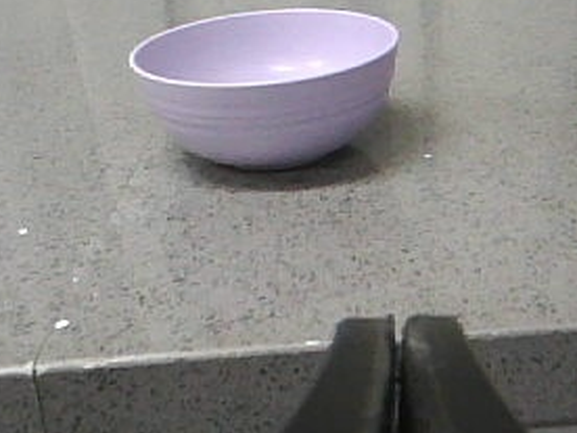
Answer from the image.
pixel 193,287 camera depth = 42.3 cm
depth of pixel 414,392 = 9.9 cm
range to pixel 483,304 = 38.7 cm
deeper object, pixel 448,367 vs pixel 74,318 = pixel 74,318
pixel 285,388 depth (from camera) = 38.2 cm
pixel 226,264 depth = 43.8 cm
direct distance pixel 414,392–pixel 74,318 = 32.6 cm
